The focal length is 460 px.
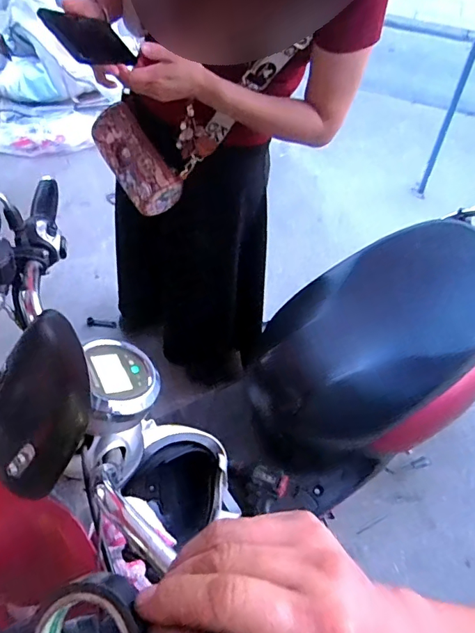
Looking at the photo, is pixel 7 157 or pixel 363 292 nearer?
pixel 363 292

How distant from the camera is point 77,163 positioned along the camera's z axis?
75.06 inches

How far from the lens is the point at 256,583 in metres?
0.190

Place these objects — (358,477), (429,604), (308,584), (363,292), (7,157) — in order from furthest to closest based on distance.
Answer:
(7,157)
(358,477)
(363,292)
(429,604)
(308,584)

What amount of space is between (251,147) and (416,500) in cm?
105.2

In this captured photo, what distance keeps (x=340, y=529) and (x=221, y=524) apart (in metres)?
1.166

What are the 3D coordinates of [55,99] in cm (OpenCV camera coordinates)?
(-80.1, -95.7, 201.5)

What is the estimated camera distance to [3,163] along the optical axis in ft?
6.144

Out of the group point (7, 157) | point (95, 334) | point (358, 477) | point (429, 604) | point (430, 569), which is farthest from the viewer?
point (7, 157)

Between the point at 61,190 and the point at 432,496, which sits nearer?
the point at 432,496

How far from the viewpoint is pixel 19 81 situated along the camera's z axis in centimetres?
195.4

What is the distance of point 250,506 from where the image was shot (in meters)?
1.026

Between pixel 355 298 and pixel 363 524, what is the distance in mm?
722

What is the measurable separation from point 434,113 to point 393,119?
0.596ft

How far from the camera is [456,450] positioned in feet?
4.601

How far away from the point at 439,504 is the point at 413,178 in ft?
4.266

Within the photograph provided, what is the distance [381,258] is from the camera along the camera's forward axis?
0.910 m

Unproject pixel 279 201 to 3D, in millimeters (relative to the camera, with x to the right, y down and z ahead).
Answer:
(175, -479, 1905)

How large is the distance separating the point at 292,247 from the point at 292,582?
171.0cm

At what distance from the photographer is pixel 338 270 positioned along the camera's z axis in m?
0.924

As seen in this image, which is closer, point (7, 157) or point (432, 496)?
point (432, 496)

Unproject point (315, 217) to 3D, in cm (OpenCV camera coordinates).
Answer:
(32.2, -41.2, 190.1)

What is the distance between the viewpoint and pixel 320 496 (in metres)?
1.051
